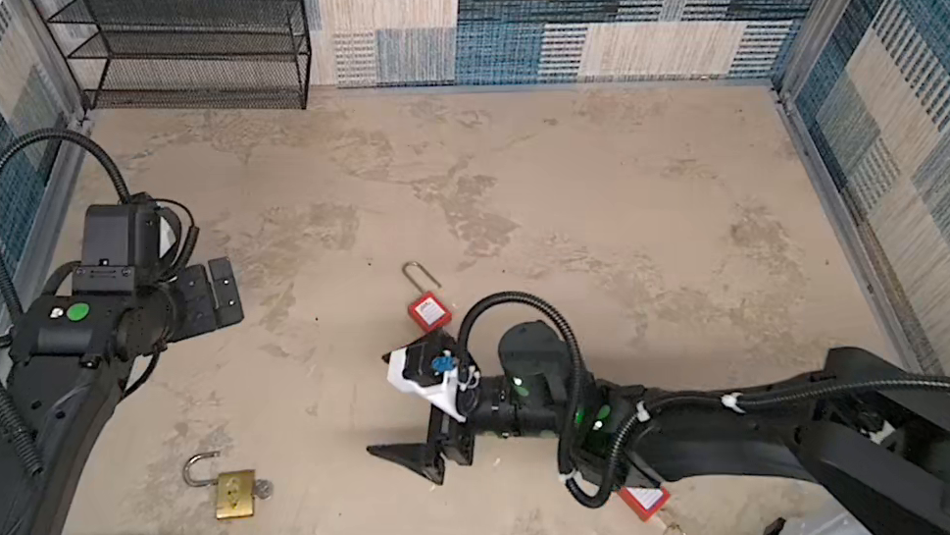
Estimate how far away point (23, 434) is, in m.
0.468
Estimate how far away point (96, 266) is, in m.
0.591
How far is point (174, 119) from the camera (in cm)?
120.2
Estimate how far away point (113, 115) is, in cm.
119.8
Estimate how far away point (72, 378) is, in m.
0.501
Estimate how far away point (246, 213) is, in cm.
108.1
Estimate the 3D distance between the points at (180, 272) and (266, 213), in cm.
36.6
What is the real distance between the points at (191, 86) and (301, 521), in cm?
71.9
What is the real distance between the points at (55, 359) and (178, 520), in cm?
39.7
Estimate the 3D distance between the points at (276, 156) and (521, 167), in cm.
37.8
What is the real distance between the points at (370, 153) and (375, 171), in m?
0.034
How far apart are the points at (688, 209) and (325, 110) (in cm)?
58.6
